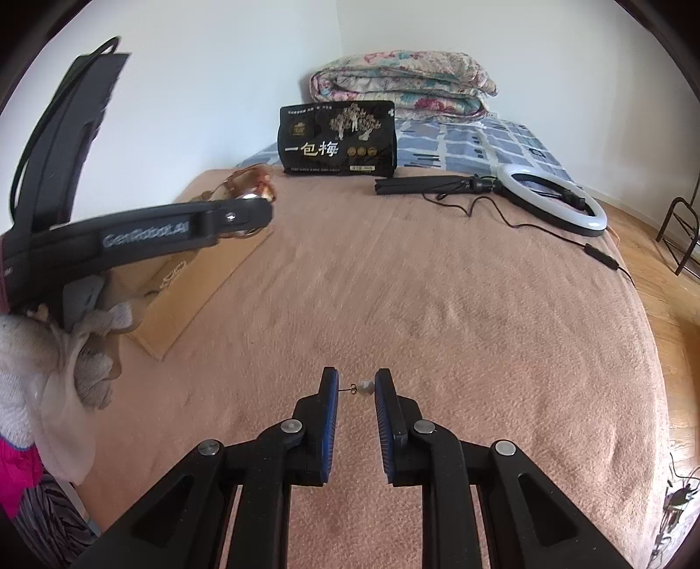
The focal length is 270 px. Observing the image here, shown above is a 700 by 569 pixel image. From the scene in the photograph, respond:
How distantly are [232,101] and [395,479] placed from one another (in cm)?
95.0

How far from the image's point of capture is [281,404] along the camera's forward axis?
0.689ft

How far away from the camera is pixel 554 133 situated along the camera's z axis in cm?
94.6

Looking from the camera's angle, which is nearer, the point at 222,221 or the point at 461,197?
the point at 222,221

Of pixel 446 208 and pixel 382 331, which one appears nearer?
pixel 382 331

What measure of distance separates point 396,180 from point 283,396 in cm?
36.9

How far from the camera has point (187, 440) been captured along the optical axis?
18.9 centimetres

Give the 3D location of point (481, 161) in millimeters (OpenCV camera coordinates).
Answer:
(330, -365, 563)

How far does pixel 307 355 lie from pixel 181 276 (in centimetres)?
16.1

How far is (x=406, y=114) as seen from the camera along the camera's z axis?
0.87 meters

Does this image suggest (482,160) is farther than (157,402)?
Yes

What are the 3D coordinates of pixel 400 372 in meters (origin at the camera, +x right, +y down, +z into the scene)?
(0.040, 0.058, 0.219)

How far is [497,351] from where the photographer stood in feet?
0.72

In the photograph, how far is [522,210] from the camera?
1.217 feet

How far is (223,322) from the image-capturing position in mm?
275

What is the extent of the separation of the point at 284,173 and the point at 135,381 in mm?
494

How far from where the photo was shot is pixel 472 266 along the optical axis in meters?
0.29
